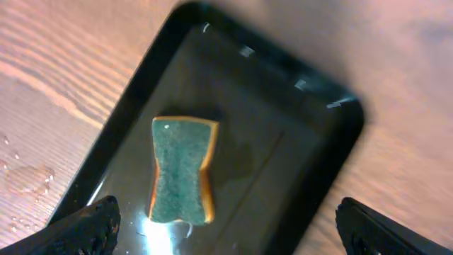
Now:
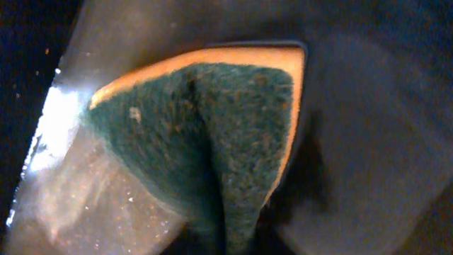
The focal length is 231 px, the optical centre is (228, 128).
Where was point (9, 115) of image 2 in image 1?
[108, 152]
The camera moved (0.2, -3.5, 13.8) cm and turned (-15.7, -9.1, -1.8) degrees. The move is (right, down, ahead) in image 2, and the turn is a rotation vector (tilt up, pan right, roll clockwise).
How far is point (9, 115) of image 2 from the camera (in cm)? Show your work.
In image 1: (108, 152)
Lens distortion: small
Without the rotation = (108, 152) rotated by (15.7, 9.1, 1.8) degrees = (151, 86)
Disparity in x = 151 − 9 = 142 px
Pixels from centre = 151 − 228 = -77 px
Depth = (focal length × move right − pixels from centre × move ahead) / disparity = (231 × 0.2 − (-77) × 13.8) / 142 = (46.2 − (-1062.6)) / 142 = 1108.8 / 142 = 7.8 cm
